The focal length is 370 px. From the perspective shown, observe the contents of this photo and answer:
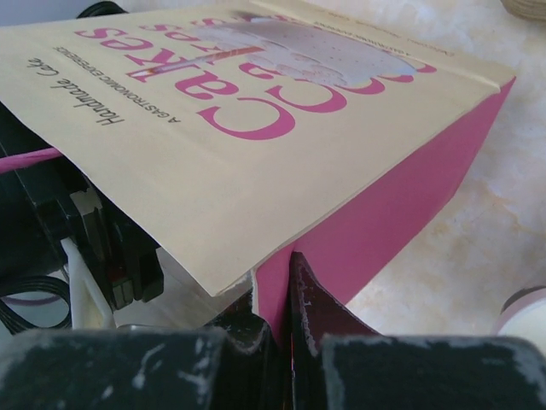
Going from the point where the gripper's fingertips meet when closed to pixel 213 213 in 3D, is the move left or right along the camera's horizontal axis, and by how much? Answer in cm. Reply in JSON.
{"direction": "left", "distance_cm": 2.6}

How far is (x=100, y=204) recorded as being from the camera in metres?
0.129

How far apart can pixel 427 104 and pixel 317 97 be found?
0.063m

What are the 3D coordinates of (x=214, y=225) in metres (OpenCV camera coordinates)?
(-0.018, 0.006, 0.114)

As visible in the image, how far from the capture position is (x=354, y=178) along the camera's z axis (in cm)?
14.2

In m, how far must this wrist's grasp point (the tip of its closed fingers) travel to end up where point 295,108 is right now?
0.073

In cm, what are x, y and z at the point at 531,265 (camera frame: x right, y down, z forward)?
(21.2, 4.9, 28.6)

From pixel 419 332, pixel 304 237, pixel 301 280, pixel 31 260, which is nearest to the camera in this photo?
pixel 301 280

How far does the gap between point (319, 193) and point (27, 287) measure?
13.0 cm

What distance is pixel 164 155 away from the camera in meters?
0.139

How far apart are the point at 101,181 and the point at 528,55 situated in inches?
13.60

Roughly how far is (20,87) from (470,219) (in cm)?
32.2

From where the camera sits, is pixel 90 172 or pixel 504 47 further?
pixel 504 47

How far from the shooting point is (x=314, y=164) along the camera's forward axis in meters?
0.144

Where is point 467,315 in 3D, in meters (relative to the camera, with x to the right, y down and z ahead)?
(0.169, 0.096, 0.307)

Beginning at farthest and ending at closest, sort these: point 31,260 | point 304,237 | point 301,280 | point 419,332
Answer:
point 419,332 > point 31,260 > point 304,237 > point 301,280

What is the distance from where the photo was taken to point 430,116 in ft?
0.620

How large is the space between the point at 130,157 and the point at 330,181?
0.073m

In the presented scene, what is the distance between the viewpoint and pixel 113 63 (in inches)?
7.62

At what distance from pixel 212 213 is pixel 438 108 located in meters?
0.148

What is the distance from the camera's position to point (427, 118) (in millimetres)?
187

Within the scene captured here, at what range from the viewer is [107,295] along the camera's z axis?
0.488 feet

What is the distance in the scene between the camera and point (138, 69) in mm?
192

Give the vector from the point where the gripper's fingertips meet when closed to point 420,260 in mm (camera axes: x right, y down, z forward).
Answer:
(128, 29, 181)

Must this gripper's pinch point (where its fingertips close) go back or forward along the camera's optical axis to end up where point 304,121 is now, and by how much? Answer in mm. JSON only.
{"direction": "forward", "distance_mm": 19}

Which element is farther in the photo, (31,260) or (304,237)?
(31,260)

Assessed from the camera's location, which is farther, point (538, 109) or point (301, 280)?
point (538, 109)
